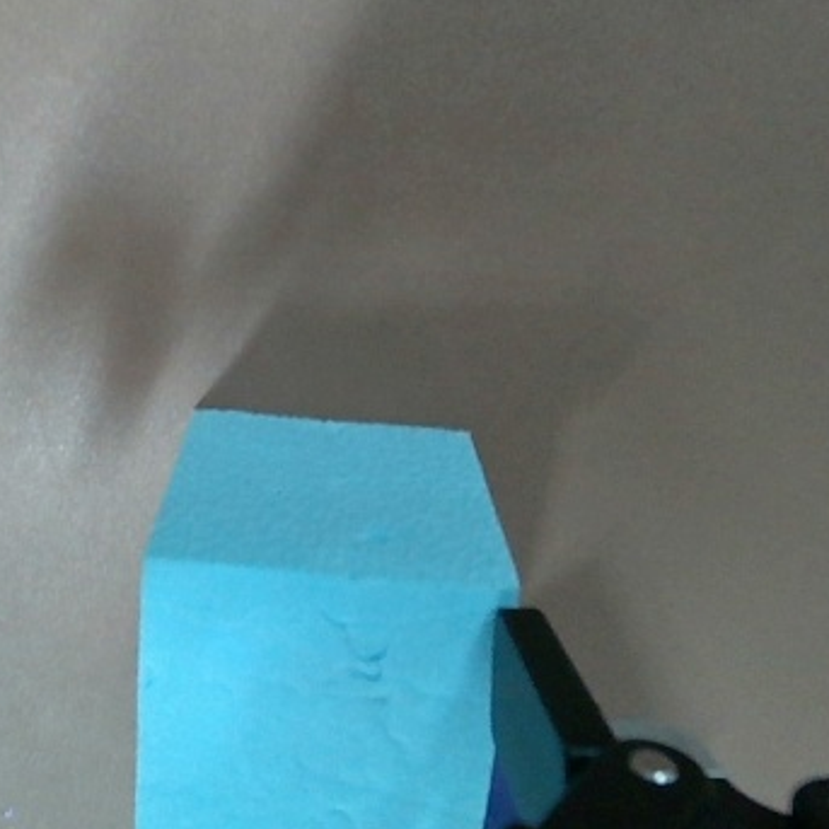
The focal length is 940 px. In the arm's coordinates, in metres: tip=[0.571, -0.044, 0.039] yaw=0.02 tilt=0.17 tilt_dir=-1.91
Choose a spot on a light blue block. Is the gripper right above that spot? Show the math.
Light blue block: pixel (327, 578)
Spot straight below the gripper: (219, 654)
Gap right in the picture ≈ 0.018 m
Gap up in the picture ≈ 0.025 m
Picture right, in the arm's axes = (cos(yaw), sin(yaw)) = (cos(0.02), sin(0.02)) = (1.000, 0.020)
Picture up, in the arm's axes = (-sin(yaw), cos(yaw)) = (-0.020, 1.000)
Move = gap right × picture right + gap up × picture up = 0.018 × (1.000, 0.020) + 0.025 × (-0.020, 1.000) = (0.017, 0.025) m
New position = tip + move = (0.571, -0.044) + (0.017, 0.025) = (0.588, -0.019) m
Length of the move = √(0.017² + 0.025²) = 0.030 m
Lined up (within 0.02 m)? 0.030 ≥ 0.02, so no
